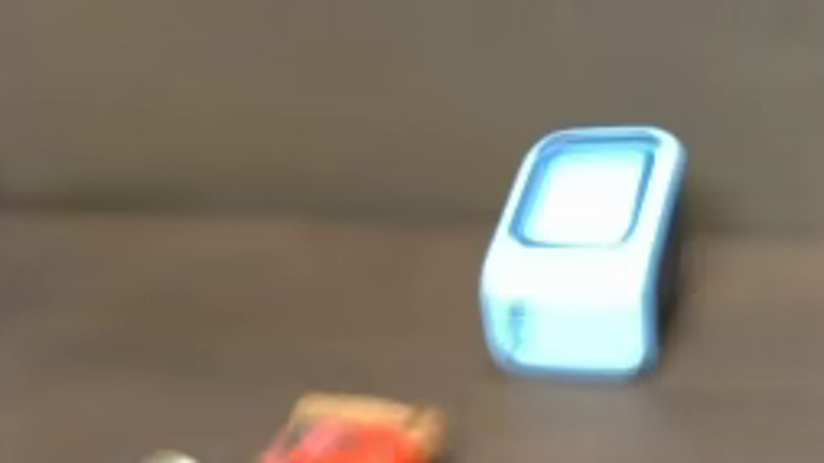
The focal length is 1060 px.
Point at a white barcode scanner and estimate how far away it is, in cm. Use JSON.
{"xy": [574, 288], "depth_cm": 54.2}
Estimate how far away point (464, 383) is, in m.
0.578
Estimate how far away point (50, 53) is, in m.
0.899
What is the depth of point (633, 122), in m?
0.666
